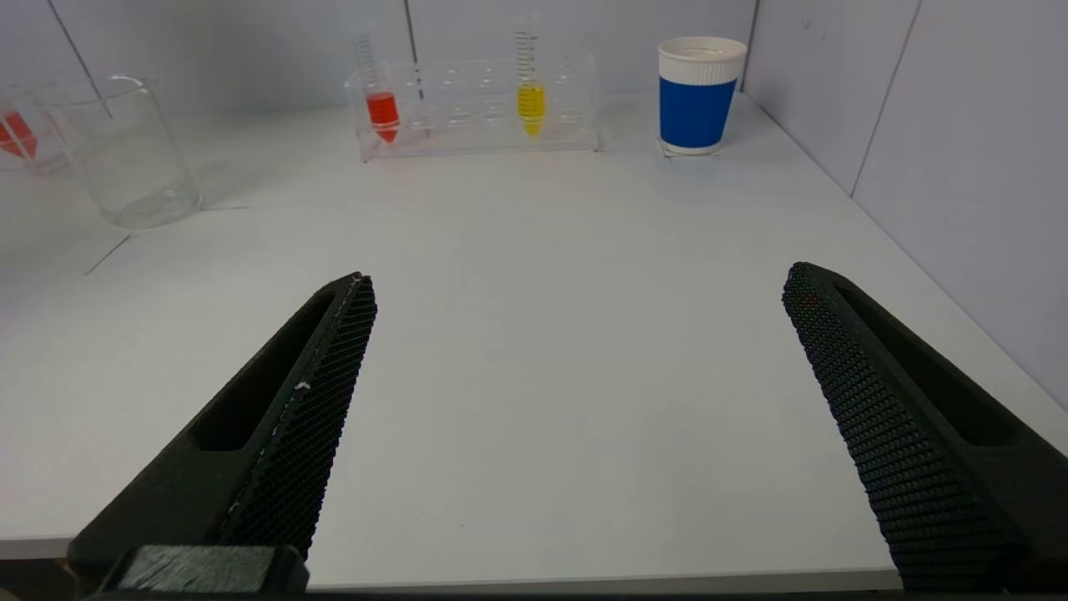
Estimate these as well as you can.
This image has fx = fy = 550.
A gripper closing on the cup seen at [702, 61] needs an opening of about 63 mm.
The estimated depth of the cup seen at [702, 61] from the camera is 457 mm.
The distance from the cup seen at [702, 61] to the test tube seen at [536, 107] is 155 mm.
